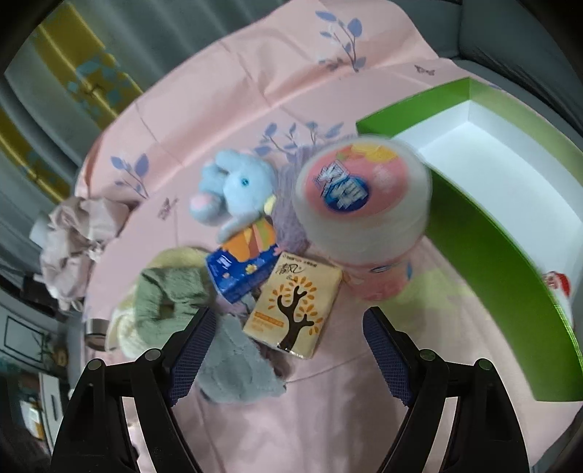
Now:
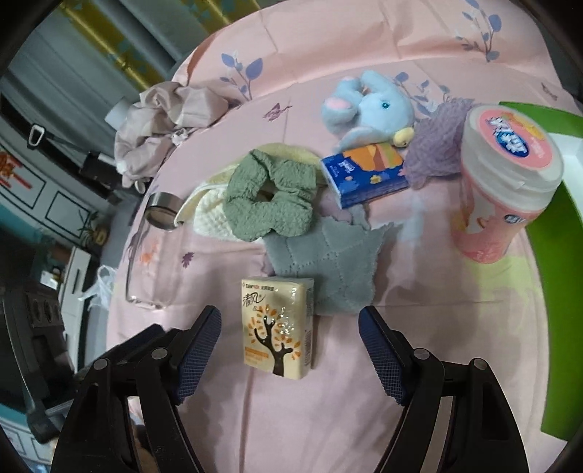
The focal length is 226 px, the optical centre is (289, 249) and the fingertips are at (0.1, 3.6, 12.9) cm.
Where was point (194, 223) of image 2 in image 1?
[122, 348]
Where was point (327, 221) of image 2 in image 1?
[225, 318]
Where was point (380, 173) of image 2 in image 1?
[255, 260]
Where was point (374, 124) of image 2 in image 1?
[240, 206]
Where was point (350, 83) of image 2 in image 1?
[211, 169]
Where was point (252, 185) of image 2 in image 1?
[151, 305]
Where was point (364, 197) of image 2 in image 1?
[248, 287]
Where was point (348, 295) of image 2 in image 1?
[259, 383]
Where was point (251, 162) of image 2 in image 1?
[145, 282]
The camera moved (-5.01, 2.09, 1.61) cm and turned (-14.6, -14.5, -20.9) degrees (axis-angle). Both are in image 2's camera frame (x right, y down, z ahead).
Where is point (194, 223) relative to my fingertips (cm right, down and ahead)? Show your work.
Same point in image 1: (122, 348)
Lens distortion: too large to triangulate
Depth by eye ≈ 22.0 cm
Right of the camera ≈ -9.9 cm
Down from the camera ≈ -2.7 cm
From the fingertips = (right, down, depth) - fingertips = (-9.9, -2.7, 22.0) - (0.1, 3.6, 12.9) = (-10.0, -6.3, 9.1) cm
Would the fingertips close on that exact spot? no
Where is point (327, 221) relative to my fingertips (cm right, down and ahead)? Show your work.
Same point in image 1: (225, 318)
Lens distortion: too large to triangulate
Depth by eye ≈ 19.0 cm
Right of the camera = (x - centre x) × depth / focal length = (327 - 289) × 19.0 / 226 = 3.2 cm
Down from the camera = (y - centre y) × depth / focal length = (221 - 249) × 19.0 / 226 = -2.4 cm
From the fingertips = (right, down, depth) - fingertips = (3.2, -2.4, 19.0) - (0.1, 3.6, 12.9) = (3.1, -6.0, 6.1) cm
Would the fingertips close on that exact spot? no
